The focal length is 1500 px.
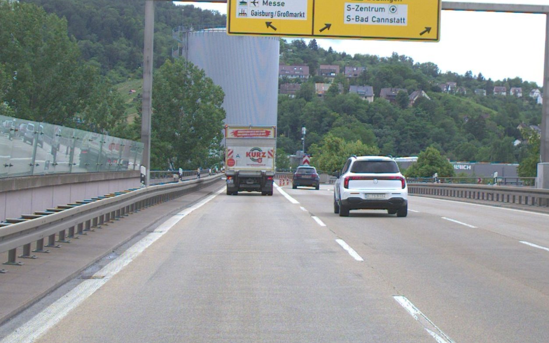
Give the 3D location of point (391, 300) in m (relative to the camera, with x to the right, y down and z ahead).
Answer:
(1.30, 1.44, 16.77)

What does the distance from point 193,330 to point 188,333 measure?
35cm

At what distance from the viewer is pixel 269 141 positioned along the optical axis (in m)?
75.3

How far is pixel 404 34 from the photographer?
185 ft

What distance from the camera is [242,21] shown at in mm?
56273

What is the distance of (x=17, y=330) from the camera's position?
44.3 ft

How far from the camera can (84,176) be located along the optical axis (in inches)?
1308

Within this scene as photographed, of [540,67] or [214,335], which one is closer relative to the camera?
[214,335]

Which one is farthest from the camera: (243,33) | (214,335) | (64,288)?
(243,33)

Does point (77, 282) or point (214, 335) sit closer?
point (214, 335)

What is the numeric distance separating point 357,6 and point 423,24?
2.55 metres

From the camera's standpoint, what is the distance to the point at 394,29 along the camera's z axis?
185 ft

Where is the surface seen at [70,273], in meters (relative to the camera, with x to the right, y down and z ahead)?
(-2.63, 1.30, 19.36)

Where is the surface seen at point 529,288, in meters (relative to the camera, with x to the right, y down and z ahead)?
(3.19, 1.45, 18.75)

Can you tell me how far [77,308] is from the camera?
51.1 feet

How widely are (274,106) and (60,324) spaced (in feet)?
202

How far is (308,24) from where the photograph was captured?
56315 mm

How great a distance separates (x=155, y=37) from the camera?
56546 mm

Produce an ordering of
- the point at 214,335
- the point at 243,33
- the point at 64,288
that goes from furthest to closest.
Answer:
the point at 243,33, the point at 64,288, the point at 214,335

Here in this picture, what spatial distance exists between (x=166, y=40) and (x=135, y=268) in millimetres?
35991

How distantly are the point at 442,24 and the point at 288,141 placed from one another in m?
20.2

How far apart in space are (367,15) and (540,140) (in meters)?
12.0

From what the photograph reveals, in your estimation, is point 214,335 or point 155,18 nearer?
point 214,335
